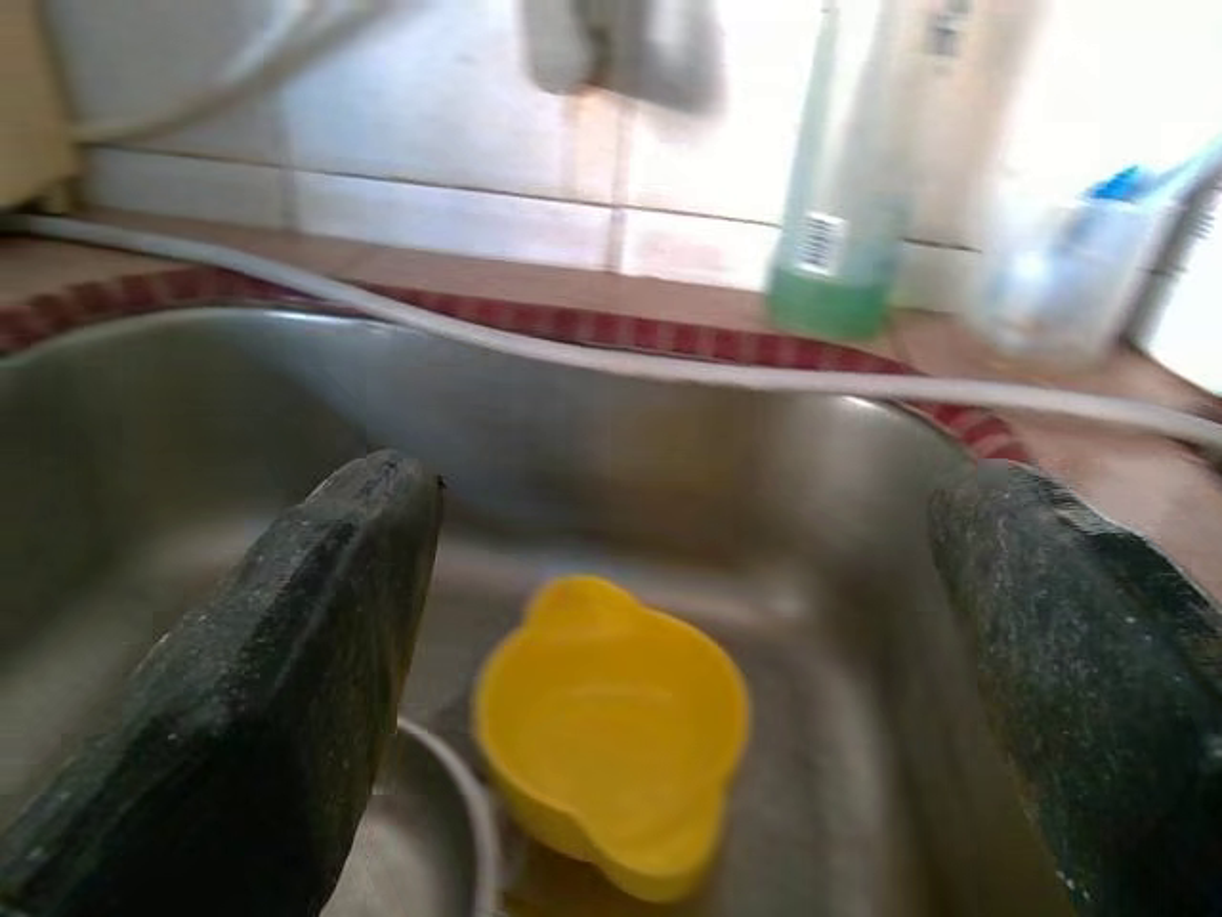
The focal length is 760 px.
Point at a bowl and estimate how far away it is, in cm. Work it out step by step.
Location: (608, 730)
Opposite edges: (483, 666), (726, 794)
Apparent span = √((726 − 483)² + (794 − 666)²) = 275 px
Real span ≈ 10.7 cm
Distance = focal length × real span / apparent span = 760 × 10.7 / 275 = 29.6 cm
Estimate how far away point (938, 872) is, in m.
0.278
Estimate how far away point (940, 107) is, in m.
0.327
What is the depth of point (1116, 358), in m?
0.378
